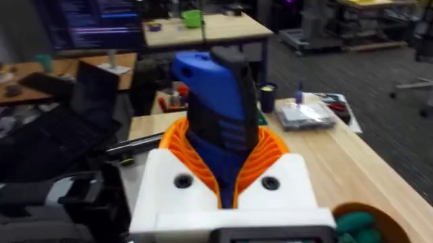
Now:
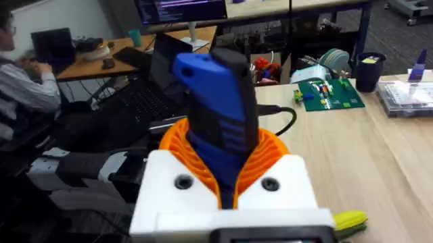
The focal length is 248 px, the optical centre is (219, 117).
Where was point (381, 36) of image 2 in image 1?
[279, 64]
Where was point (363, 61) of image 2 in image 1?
[262, 88]
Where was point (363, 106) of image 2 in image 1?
[267, 124]
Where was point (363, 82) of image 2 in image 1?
[265, 105]
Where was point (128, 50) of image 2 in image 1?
[37, 76]
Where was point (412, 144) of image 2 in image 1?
[300, 149]
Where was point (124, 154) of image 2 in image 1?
[70, 179]
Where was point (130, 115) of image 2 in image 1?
[51, 145]
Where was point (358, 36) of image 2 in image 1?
[261, 65]
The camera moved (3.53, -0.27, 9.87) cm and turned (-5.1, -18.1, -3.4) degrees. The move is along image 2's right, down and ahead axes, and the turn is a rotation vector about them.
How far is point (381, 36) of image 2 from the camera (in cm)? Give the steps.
Same point in image 1: (279, 64)
Lens distortion: small
Without the rotation = (279, 64) rotated by (5.1, 18.1, 3.4) degrees = (380, 37)
Disparity in x = 380 − 381 = -1 px, too small to triangulate
Depth by eye ≈ 320.2 cm
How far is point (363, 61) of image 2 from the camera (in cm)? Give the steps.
Same point in image 1: (262, 88)
Lens distortion: small
Without the rotation = (262, 88) rotated by (5.1, 18.1, 3.4) degrees = (355, 66)
Disparity in x = 355 − 363 = -8 px, too small to triangulate
Depth by eye ≈ 72.4 cm
